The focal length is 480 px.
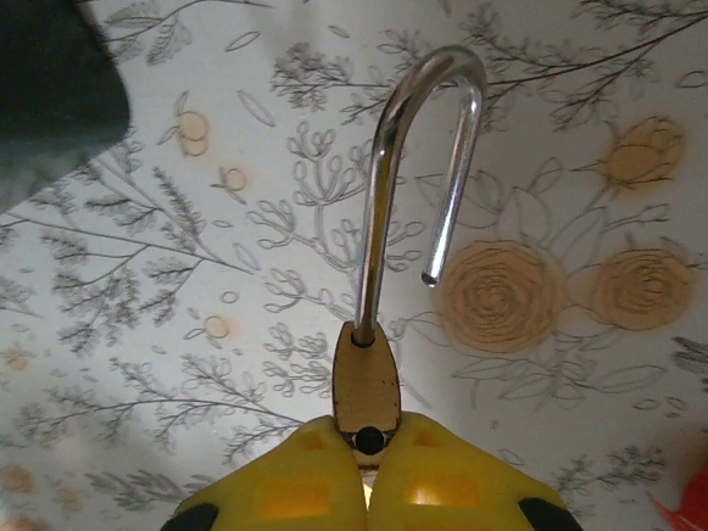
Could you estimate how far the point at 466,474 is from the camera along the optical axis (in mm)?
69

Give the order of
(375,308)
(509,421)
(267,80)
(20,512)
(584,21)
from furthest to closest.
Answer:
(20,512) > (509,421) > (267,80) > (584,21) > (375,308)

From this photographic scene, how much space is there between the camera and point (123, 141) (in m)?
0.153

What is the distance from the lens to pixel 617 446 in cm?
15.6

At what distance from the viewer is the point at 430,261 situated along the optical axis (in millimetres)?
142

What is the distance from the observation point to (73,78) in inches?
5.26

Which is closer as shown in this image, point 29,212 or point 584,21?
point 584,21

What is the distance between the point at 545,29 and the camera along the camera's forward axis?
11.9cm

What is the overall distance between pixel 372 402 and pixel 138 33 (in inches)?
5.00

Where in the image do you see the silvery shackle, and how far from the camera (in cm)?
(382, 191), 8.0 cm

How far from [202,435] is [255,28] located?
5.94 inches

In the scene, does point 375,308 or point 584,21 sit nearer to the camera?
point 375,308

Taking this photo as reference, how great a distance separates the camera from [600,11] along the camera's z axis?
0.116 meters

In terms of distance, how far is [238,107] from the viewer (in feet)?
0.466

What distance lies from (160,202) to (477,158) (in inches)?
4.04

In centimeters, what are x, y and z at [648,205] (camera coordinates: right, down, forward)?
(8.1, -1.7, 12.9)

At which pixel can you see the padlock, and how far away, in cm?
(364,381), 9.1 cm

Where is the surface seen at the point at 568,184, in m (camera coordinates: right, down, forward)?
(0.060, -0.023, 0.131)

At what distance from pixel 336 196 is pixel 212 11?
0.206 feet
